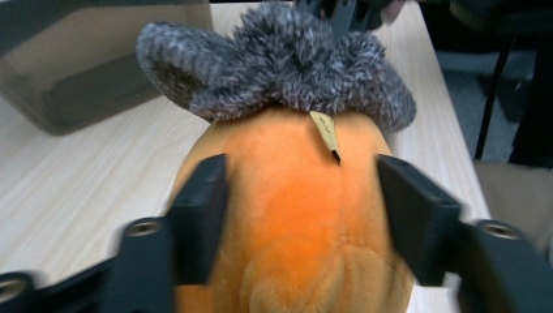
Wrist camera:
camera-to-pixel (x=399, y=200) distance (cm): 8.1
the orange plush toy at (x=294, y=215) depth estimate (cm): 7.8
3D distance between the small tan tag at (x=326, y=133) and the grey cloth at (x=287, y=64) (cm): 3.6
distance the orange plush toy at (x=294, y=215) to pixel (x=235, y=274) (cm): 2.3
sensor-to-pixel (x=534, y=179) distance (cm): 30.6
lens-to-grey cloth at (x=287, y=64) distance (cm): 10.8
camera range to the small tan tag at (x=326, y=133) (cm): 8.8
